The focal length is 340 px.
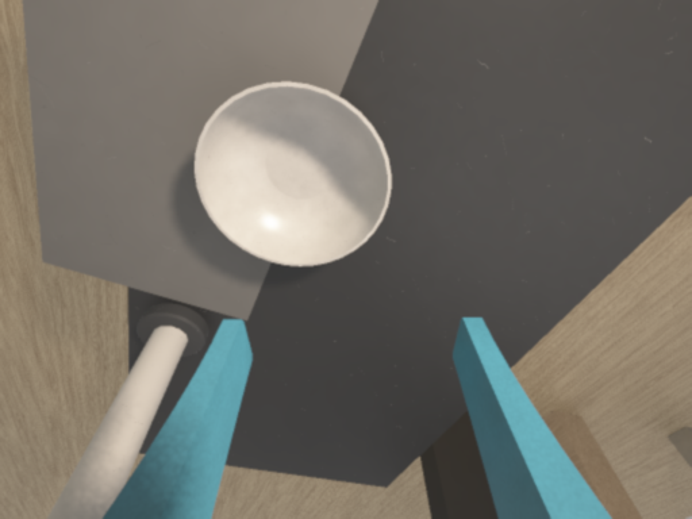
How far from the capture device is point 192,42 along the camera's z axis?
0.938 ft

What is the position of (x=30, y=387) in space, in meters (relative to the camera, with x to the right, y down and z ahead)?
(-1.764, 0.714, 1.911)

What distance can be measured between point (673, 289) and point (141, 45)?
6.919 feet

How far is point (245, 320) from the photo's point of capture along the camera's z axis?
48.3 cm

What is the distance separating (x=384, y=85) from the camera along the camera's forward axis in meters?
0.308

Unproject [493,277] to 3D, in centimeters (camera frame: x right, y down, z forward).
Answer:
(19.2, 2.4, 44.3)

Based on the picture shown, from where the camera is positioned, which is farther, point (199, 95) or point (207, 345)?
point (207, 345)

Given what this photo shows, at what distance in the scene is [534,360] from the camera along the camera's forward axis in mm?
1836

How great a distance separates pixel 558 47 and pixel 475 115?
8.1 cm

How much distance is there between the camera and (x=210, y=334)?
0.498 meters

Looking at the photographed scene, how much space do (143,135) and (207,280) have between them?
7.18 inches

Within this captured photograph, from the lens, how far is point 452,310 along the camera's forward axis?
0.477 metres

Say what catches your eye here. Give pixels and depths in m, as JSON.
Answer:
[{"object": "bowl", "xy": [292, 173], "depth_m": 0.351}]

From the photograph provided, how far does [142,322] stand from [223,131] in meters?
0.296

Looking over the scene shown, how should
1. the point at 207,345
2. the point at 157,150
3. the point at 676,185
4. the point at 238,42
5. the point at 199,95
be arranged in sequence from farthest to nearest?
the point at 207,345 > the point at 676,185 > the point at 157,150 > the point at 199,95 > the point at 238,42

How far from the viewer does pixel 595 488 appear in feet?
5.840

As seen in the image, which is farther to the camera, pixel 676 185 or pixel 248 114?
pixel 676 185

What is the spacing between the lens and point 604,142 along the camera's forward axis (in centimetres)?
34.1
